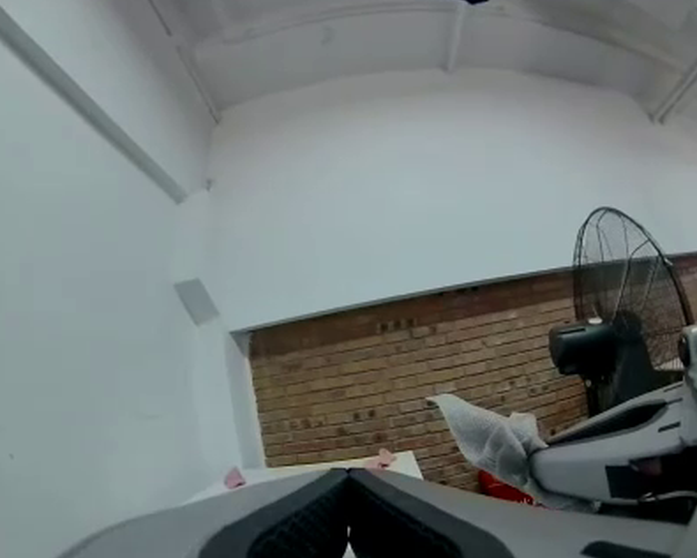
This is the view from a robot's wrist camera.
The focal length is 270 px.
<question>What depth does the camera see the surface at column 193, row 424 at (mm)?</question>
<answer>928</answer>
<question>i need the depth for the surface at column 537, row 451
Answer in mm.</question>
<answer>124</answer>
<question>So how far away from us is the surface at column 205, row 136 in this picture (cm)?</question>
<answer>163.2</answer>
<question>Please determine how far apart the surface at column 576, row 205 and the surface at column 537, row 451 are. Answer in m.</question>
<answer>1.761</answer>
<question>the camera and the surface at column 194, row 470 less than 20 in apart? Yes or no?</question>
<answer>no</answer>
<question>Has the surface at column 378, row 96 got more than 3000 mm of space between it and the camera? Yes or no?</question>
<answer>no</answer>
